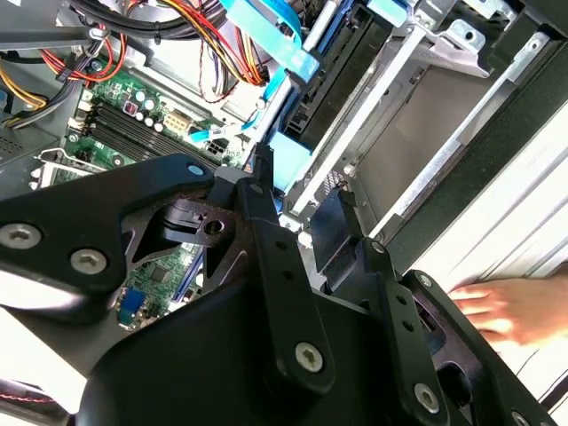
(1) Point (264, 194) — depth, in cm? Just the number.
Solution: 11.2
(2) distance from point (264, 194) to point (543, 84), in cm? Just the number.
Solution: 12.6
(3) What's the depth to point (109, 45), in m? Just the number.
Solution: 0.274
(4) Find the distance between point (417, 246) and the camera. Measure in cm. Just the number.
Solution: 18.0
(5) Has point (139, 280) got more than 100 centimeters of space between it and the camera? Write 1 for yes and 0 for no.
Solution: 0
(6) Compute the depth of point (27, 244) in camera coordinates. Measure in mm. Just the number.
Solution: 61
